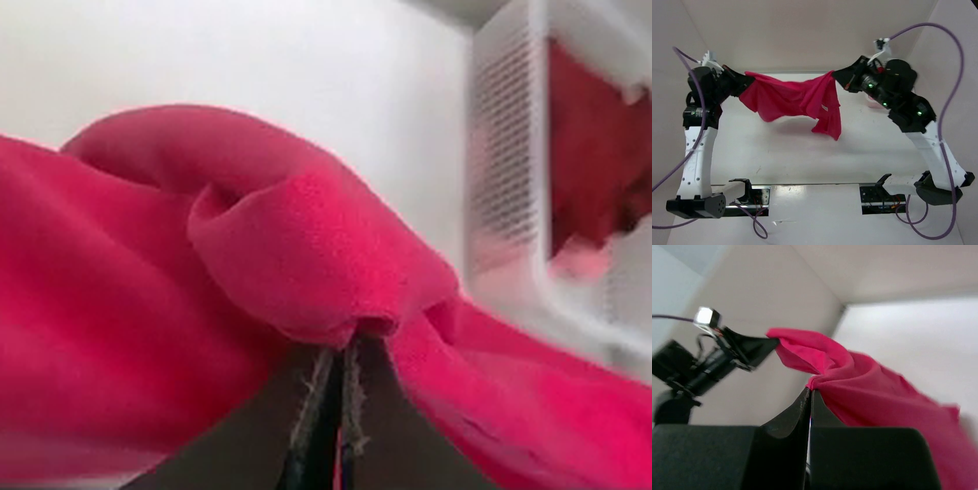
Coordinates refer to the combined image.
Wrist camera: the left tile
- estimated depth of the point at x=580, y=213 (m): 0.840
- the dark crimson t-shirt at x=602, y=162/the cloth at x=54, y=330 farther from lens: dark crimson t-shirt
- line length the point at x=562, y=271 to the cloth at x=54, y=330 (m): 0.752
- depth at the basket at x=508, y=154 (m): 0.793
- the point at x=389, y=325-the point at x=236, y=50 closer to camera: point at x=389, y=325
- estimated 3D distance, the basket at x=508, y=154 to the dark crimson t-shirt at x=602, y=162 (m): 0.126
